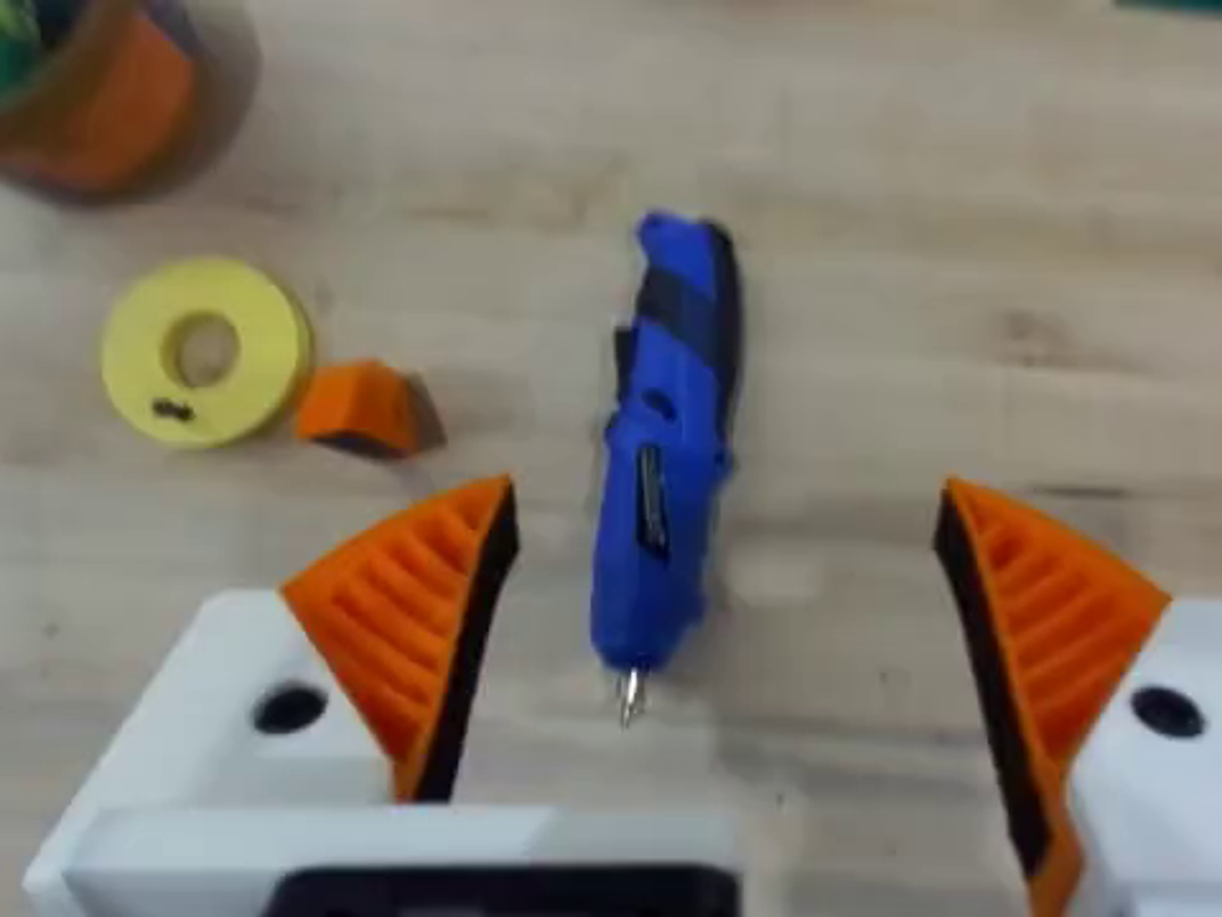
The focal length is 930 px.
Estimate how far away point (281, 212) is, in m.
0.448
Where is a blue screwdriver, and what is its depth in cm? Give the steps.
Location: (678, 347)
Opposite edges: (647, 675), (689, 221)
Span in pixels = √((689 - 647)² + (675 - 221)²) = 456 px
Real span ≈ 19.7 cm
Distance = focal length × real span / span in pixels = 930 × 19.7 / 456 = 40.2 cm
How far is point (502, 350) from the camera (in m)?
0.439
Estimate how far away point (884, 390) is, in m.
0.438
